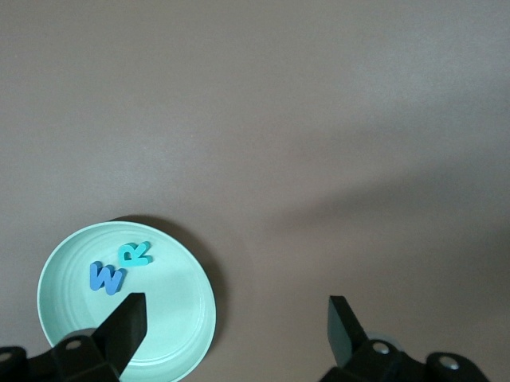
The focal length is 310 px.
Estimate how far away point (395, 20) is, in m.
0.303
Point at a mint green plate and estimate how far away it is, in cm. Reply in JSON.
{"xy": [174, 284], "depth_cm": 35.2}
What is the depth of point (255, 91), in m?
0.320
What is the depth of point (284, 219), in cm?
33.7
